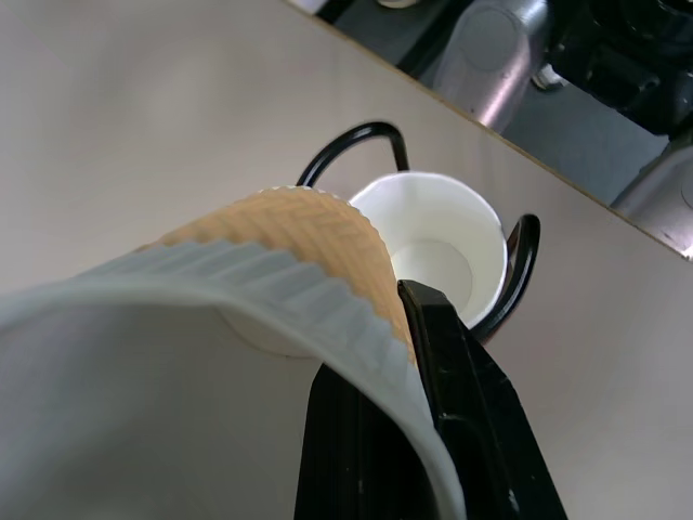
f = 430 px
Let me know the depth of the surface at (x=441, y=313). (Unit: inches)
2.9 inches
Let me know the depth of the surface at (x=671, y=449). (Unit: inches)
9.1 inches
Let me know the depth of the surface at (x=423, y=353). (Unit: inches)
2.7 inches
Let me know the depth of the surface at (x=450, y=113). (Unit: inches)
11.1 inches
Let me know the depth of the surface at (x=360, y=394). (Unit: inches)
2.5 inches
